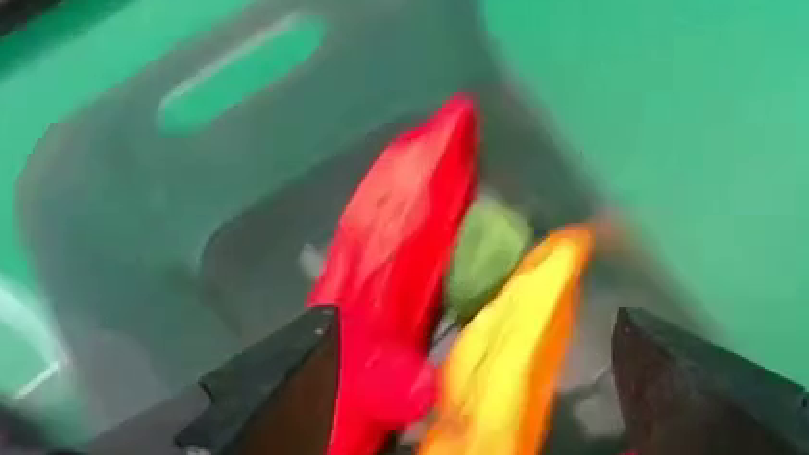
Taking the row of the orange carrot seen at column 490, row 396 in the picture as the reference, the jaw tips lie above it.
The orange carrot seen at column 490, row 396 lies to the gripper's right.
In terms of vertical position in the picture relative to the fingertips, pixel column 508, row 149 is further up.
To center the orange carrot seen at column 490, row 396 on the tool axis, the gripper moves 0.4 inches right and 1.2 inches down.
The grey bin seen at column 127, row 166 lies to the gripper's left.
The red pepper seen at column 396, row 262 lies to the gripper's left.
